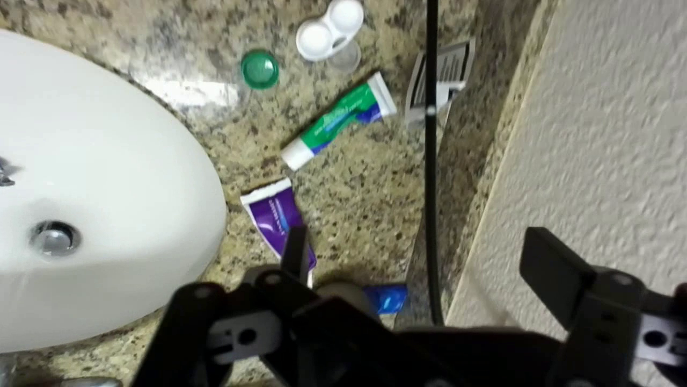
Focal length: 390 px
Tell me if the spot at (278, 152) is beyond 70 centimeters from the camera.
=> no
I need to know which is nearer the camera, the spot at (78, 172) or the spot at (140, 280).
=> the spot at (78, 172)
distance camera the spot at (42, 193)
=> about 34.0 centimeters
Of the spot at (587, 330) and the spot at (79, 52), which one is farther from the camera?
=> the spot at (79, 52)
